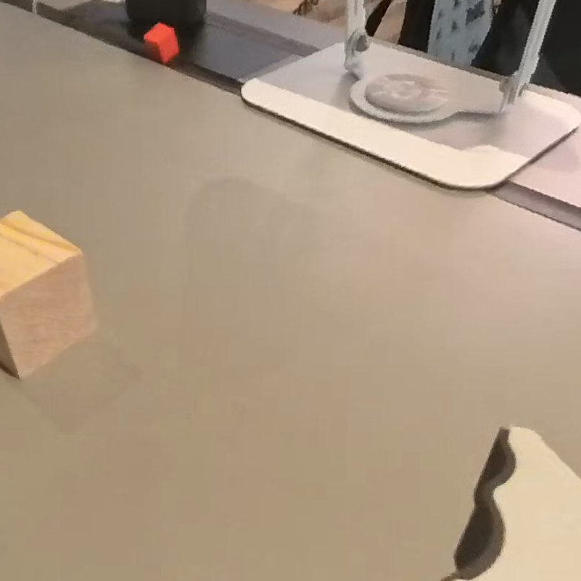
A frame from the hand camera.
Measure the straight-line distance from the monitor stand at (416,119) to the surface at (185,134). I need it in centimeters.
17.3 cm
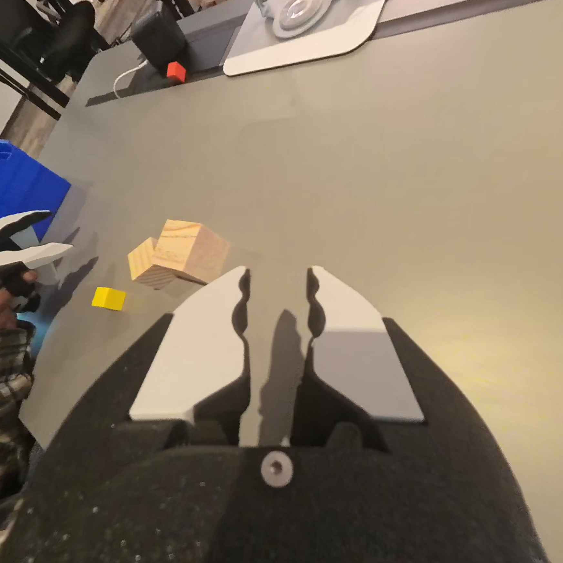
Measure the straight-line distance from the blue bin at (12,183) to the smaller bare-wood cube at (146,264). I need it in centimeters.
37.5 cm
